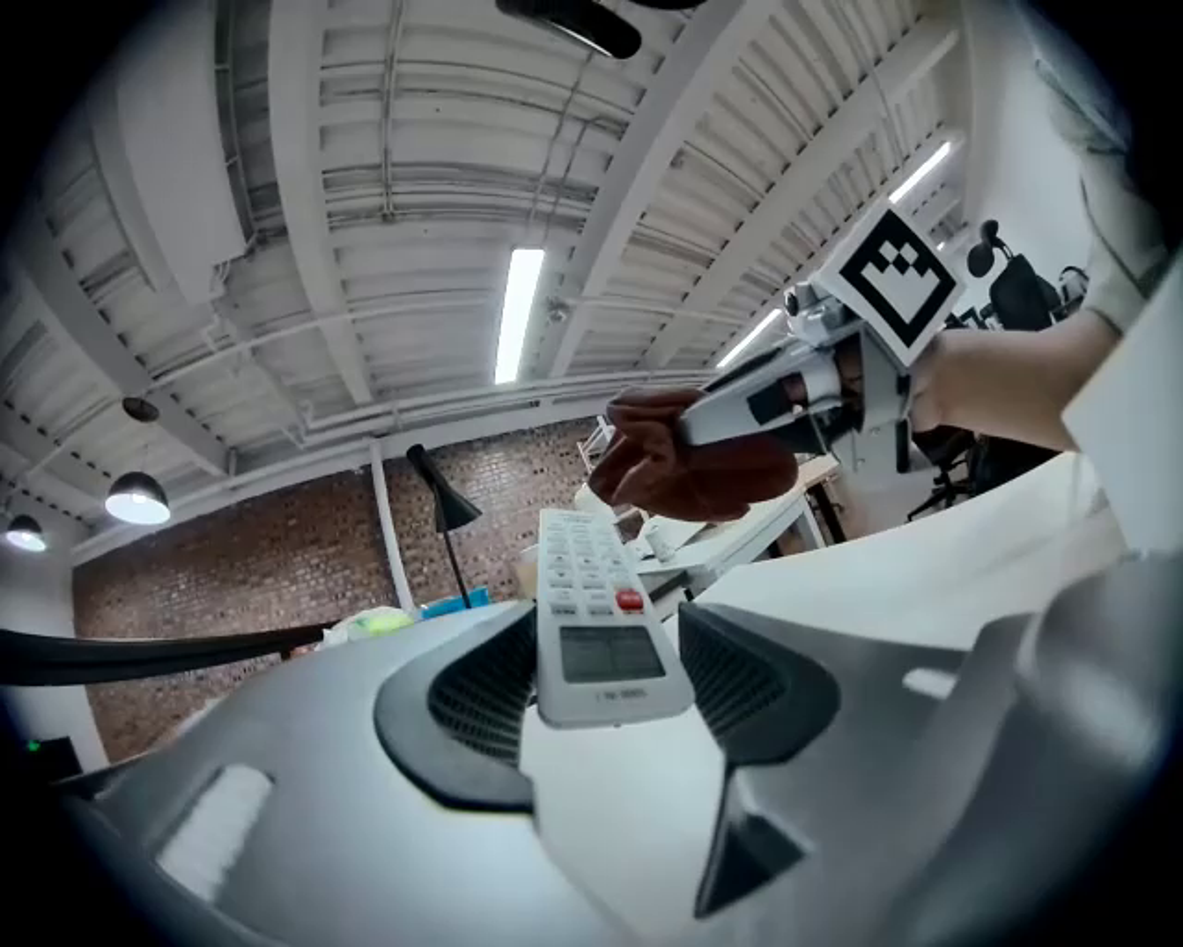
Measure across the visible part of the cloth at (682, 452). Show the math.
Physical span ≈ 12.8 cm
Opposite edges: (615, 438), (795, 478)
Span in pixels = √((795 - 615)² + (478 - 438)²) = 184 px
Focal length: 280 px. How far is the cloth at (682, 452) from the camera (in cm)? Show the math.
Distance from the camera = focal length × physical span / span in pixels = 280 × 12.8 / 184 = 19.5 cm
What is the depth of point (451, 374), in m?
2.631
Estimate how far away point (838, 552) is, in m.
0.285
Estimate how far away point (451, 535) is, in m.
2.392
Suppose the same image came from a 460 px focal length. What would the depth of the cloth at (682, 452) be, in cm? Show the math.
Distance from the camera = focal length × physical span / span in pixels = 460 × 12.8 / 184 = 32.0 cm
